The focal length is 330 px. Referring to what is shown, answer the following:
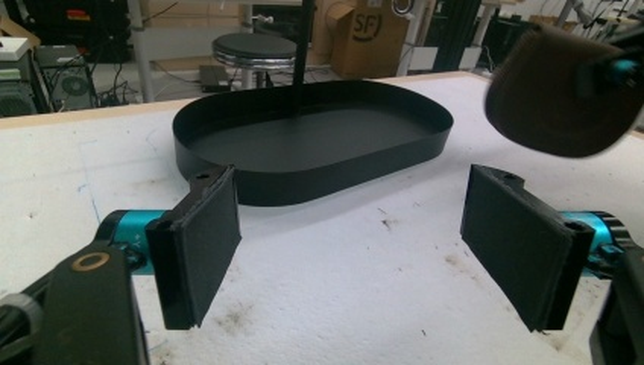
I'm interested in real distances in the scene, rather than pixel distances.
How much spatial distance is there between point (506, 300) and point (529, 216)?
0.150 metres

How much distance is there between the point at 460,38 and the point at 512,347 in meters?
1.785

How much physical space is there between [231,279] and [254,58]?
0.950m

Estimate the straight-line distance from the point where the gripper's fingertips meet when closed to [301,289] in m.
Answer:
0.092

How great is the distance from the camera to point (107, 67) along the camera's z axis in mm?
2034

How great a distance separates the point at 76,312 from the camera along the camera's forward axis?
0.166 ft

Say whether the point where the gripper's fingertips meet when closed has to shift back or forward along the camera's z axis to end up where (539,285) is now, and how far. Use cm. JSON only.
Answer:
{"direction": "back", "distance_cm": 3.9}

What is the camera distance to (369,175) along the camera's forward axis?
28.7cm

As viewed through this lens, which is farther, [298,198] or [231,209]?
[298,198]

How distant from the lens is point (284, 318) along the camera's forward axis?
0.170 m

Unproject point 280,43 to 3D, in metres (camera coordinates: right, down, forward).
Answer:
(-0.150, -0.496, 1.173)

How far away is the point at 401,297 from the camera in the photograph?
191 millimetres

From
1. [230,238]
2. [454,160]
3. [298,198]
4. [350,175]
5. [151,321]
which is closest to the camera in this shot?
[230,238]

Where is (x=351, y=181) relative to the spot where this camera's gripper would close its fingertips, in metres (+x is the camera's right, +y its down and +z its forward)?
(0.015, -0.008, 0.163)

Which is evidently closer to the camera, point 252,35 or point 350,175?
point 350,175

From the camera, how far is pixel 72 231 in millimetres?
200

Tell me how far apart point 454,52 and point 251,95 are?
165.0cm

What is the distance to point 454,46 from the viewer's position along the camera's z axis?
167.5 cm

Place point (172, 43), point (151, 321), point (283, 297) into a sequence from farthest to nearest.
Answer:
point (172, 43), point (283, 297), point (151, 321)

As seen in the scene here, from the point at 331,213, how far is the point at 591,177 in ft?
1.029

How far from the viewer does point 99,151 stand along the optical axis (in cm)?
27.7

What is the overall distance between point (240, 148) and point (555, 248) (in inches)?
10.58

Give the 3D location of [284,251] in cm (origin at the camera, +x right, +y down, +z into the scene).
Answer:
(-2.4, 4.4, 20.9)

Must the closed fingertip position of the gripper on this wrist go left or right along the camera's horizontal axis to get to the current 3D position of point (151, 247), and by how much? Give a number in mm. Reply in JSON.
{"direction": "left", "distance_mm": 46}

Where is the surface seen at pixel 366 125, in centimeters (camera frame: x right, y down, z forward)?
(5.2, -6.7, 38.8)

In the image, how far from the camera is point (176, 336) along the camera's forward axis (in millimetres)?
154

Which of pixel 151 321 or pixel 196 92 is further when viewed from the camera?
pixel 196 92
